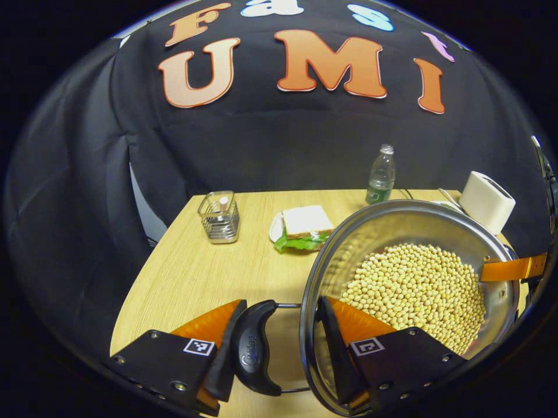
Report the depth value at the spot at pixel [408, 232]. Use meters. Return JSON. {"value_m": 0.186}
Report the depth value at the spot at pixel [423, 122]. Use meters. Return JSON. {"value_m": 0.370}
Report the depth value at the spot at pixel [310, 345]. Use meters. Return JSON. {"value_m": 0.078}
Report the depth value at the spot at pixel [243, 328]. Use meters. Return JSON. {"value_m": 0.089}
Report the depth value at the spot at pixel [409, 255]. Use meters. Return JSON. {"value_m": 0.176}
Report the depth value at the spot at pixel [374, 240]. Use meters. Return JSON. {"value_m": 0.183}
